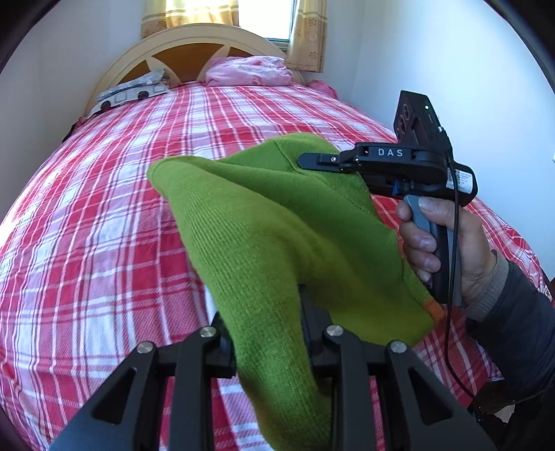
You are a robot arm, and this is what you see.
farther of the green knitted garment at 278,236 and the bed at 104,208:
The bed
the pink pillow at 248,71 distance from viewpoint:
1023 millimeters
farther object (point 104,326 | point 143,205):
Point 143,205
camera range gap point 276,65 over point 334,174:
871 millimeters
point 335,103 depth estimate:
854 millimeters
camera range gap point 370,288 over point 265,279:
58 millimeters
